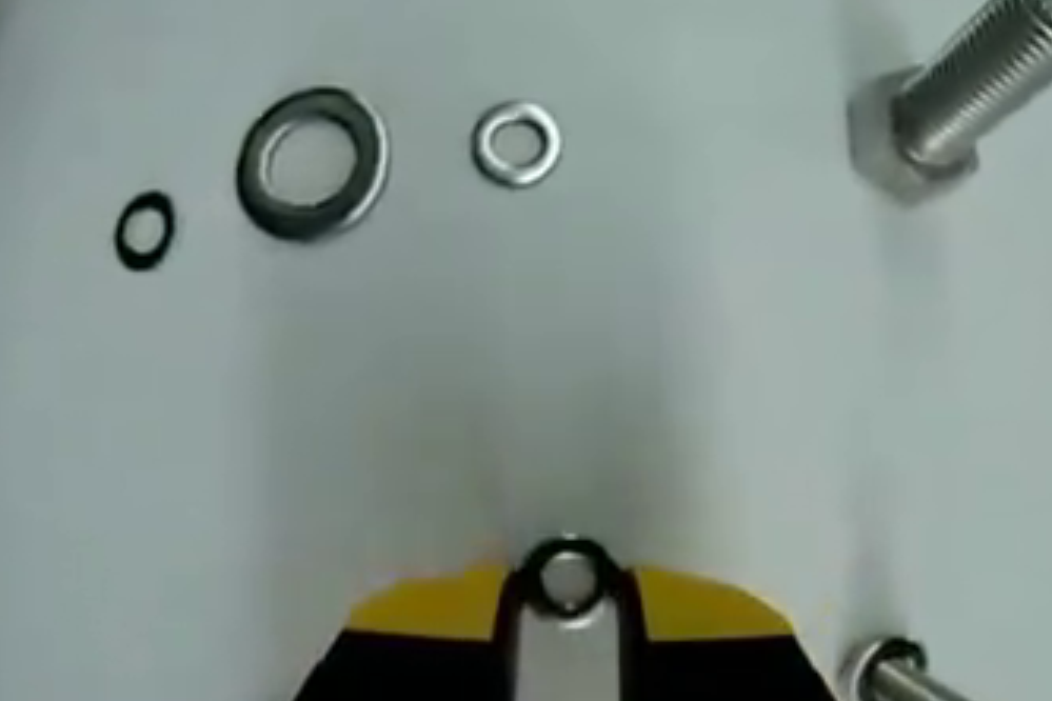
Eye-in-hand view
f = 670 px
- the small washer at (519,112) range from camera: 6 inches
